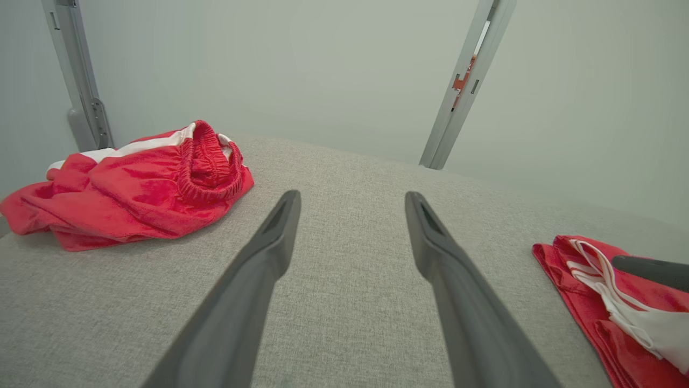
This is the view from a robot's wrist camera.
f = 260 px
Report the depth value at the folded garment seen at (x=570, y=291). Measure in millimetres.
249

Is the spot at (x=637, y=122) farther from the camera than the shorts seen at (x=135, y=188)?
yes

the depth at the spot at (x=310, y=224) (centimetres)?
27

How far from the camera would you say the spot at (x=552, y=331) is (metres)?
0.22

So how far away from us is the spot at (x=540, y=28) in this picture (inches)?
23

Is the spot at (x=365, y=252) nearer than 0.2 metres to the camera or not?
no

